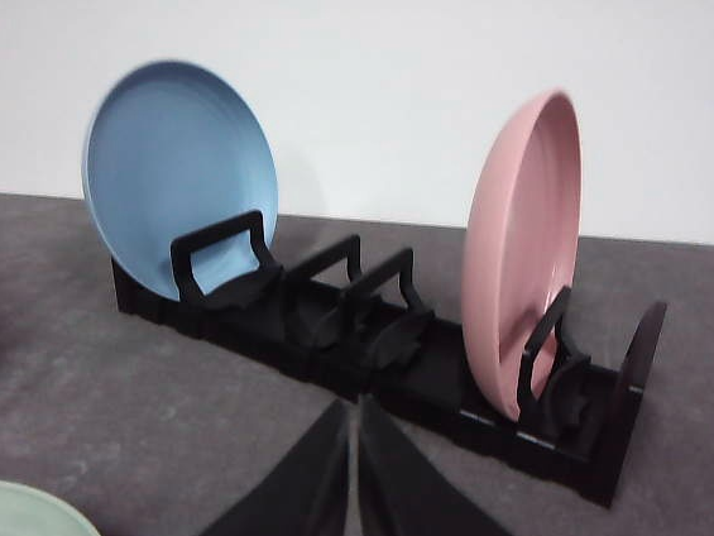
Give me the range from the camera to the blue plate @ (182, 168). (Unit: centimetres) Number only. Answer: 49.8
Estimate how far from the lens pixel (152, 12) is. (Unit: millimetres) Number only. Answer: 686
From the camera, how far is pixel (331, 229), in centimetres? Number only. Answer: 70.6
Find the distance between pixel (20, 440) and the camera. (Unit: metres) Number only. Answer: 0.340
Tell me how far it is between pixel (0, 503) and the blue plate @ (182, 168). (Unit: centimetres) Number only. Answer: 30.3
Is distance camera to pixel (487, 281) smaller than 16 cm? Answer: no
